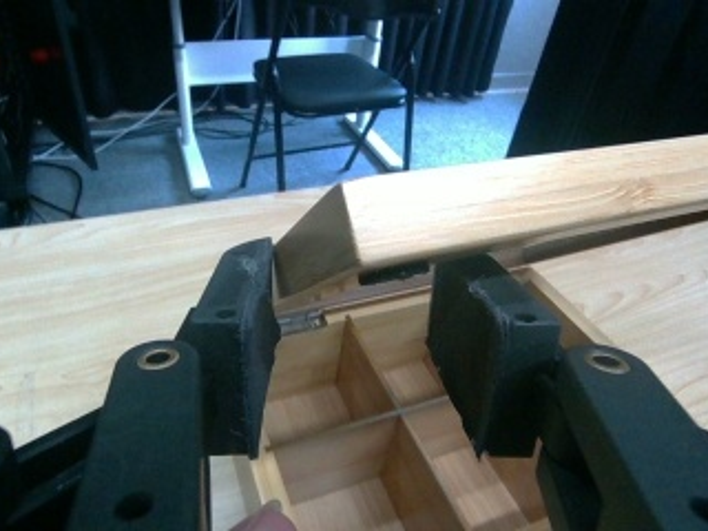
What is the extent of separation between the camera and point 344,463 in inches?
10.20

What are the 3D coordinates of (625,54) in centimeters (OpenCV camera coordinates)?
(73.4, -57.6, 137.5)

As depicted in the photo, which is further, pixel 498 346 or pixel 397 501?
pixel 397 501

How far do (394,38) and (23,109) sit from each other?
4.788 ft

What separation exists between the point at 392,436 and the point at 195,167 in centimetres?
154.6

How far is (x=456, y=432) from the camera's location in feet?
0.956

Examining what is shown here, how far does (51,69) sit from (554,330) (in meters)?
1.662

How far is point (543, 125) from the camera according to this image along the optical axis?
1533 mm

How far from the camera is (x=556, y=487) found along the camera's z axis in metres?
0.071

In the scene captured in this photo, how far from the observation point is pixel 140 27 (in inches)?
69.57

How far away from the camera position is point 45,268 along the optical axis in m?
0.395

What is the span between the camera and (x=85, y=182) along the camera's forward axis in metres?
1.562

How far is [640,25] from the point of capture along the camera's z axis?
4.346 feet

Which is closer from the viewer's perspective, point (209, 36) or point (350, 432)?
point (350, 432)

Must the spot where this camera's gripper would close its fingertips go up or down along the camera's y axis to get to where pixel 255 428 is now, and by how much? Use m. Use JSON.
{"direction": "down", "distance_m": 0.020}

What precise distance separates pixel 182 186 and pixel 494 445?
5.505 ft

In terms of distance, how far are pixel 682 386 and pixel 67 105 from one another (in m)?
1.551

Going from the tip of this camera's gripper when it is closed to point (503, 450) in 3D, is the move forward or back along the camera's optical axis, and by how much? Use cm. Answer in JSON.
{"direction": "back", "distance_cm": 3.1}

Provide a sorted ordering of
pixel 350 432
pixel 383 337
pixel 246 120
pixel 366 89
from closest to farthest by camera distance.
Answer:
pixel 350 432
pixel 383 337
pixel 366 89
pixel 246 120

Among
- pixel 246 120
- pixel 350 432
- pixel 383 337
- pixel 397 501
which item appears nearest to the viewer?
pixel 350 432

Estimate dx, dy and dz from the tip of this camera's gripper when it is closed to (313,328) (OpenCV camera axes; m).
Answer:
(-0.024, 0.030, 0.172)

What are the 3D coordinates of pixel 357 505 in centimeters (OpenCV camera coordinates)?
(0.1, 13.7, 27.3)

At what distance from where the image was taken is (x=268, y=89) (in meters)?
1.277

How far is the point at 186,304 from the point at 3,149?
1232 millimetres

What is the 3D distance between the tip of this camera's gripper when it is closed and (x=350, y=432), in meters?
0.149

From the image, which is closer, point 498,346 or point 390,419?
point 498,346

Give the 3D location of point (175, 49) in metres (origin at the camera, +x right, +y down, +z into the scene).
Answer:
(-0.601, -0.728, 1.566)
